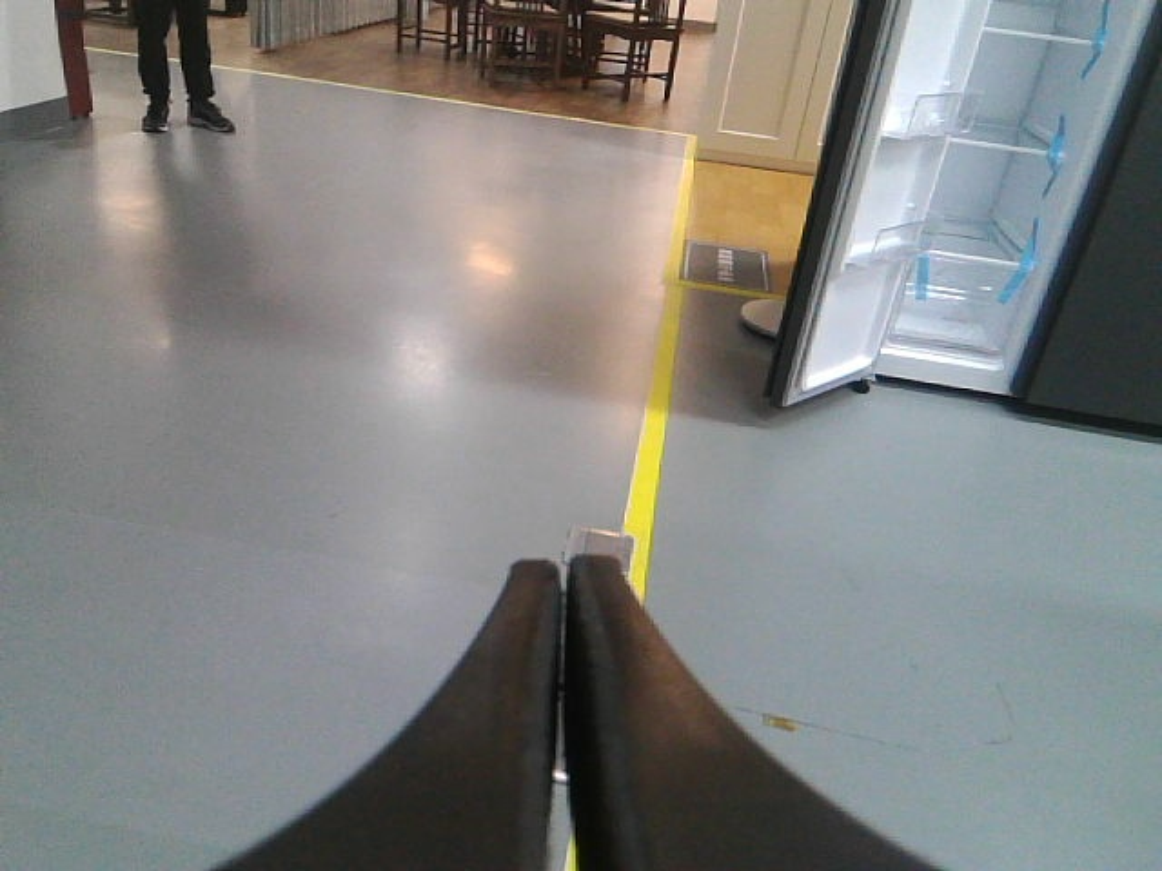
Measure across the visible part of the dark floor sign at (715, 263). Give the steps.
Physical size ≈ 27.4 cm
Opposite edges: (685, 259), (766, 272)
Apparent size = √((766 − 685)² + (272 − 259)²) = 82 px
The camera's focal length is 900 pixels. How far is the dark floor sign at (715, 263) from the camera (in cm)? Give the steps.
Distance = focal length × physical size ÷ apparent size = 900 × 27.4 ÷ 82 = 300.7 cm
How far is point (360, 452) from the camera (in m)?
1.816
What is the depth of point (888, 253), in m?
1.967
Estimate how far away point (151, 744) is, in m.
1.163
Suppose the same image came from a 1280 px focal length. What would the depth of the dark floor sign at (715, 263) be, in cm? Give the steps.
Distance = focal length × physical size ÷ apparent size = 1280 × 27.4 ÷ 82 = 427.7 cm
